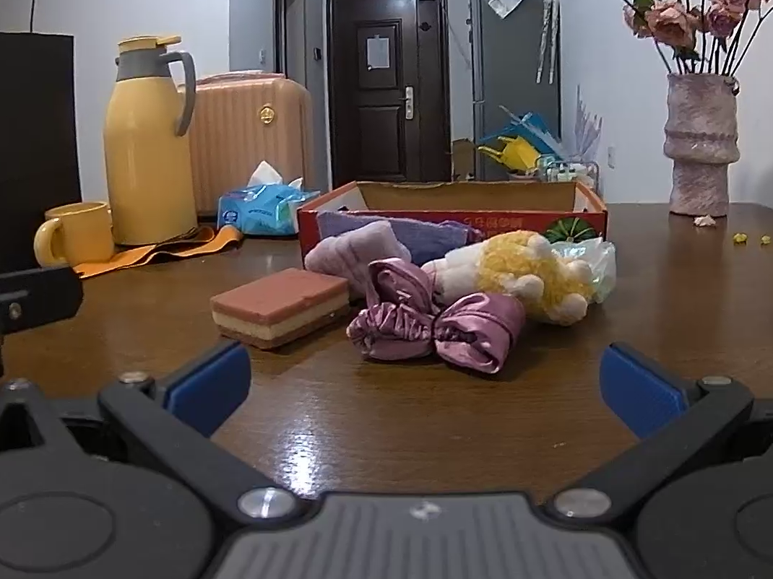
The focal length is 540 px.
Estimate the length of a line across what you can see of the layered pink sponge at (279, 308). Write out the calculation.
True size ≈ 11.1 cm
Opposite edges: (220, 331), (347, 283)
Size in the image = √((347 - 220)² + (331 - 283)²) = 136 px
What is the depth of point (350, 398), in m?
0.313
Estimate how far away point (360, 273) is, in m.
0.451
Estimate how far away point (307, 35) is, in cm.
436.7
